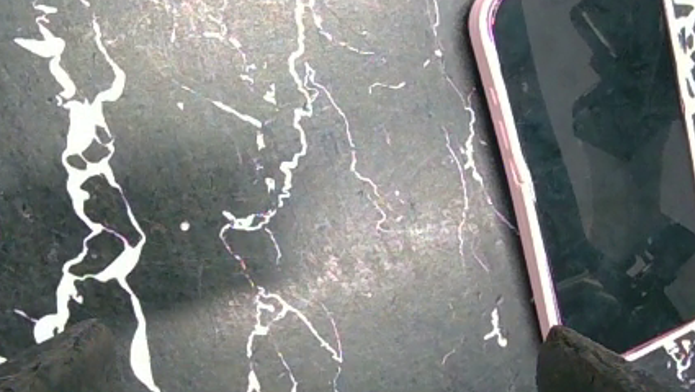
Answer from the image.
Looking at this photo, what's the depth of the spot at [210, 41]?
approx. 23.0 cm

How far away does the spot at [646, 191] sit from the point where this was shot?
approx. 27.0 cm

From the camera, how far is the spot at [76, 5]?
approx. 21.8 cm

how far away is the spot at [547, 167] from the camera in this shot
approx. 25.6 cm

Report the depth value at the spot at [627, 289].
approx. 27.3 cm

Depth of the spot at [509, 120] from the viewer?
approx. 24.9 cm

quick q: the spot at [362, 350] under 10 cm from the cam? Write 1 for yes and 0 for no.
0

